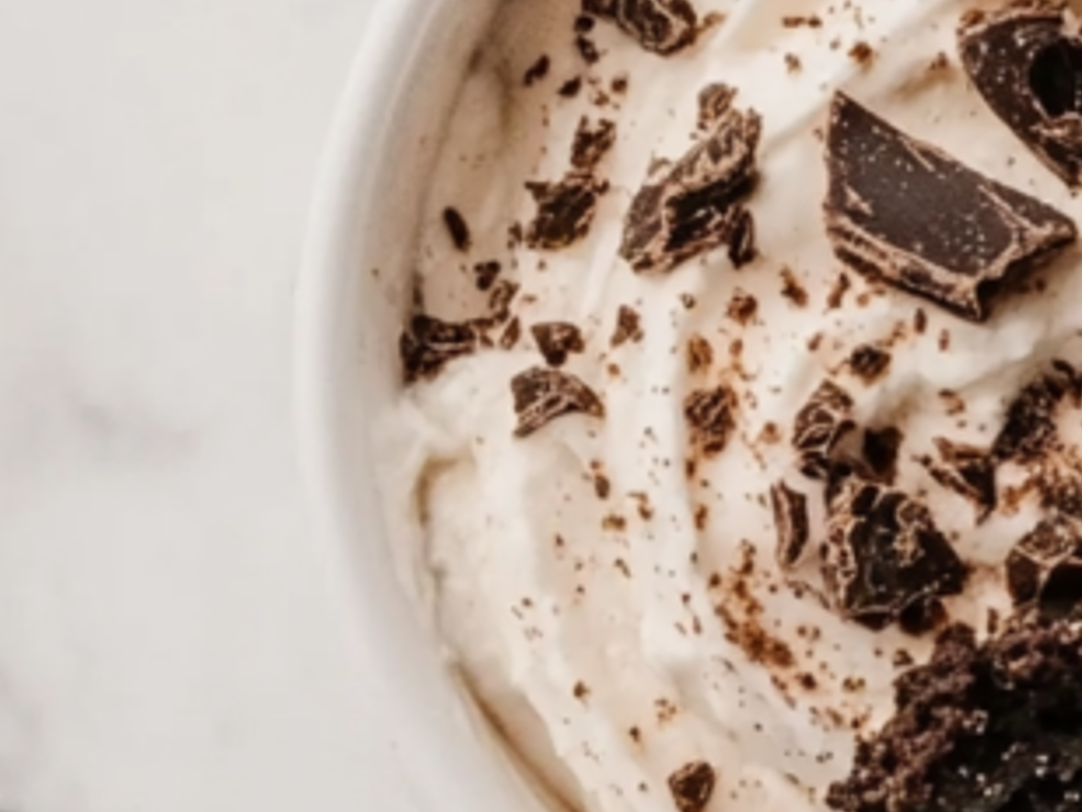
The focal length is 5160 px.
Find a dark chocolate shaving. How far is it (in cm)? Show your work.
Pixel: (933, 215)
Edges: (828, 159), (1034, 278)
Span in pixels = sqrt((1034 - 828)^2 + (278 - 159)^2) = 238 px
Actual span ≈ 1.3 cm
Depth = focal length * actual span / span in pixels = 5160 * 1.3 / 238 = 28.2 cm
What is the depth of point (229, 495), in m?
0.346
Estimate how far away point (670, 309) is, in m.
0.281
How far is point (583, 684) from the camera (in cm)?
28.6
